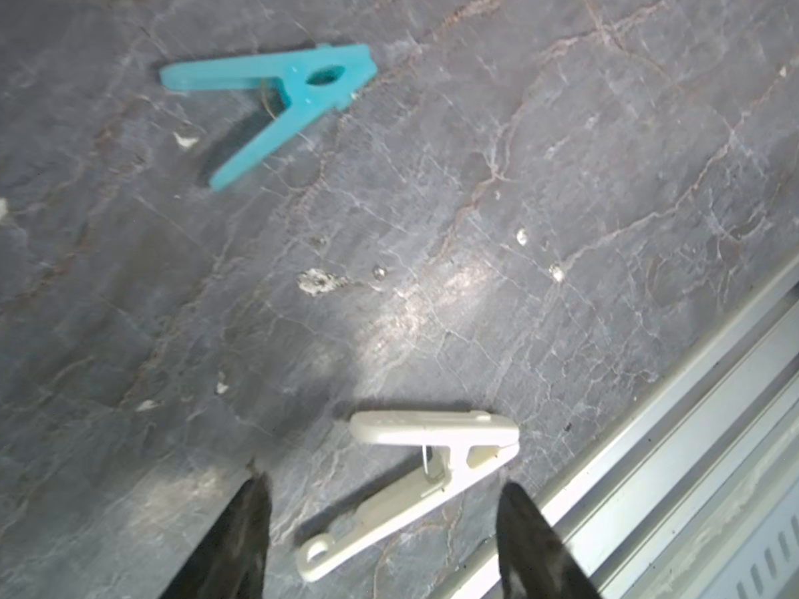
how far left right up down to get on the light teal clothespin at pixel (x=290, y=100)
left 0.023 m, up 0.067 m

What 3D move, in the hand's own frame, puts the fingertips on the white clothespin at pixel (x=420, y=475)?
right 0.014 m, down 0.042 m, forward 0.038 m

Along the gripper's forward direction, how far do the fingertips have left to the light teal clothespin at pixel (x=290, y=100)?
0.061 m

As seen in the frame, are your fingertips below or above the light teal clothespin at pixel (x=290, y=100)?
below

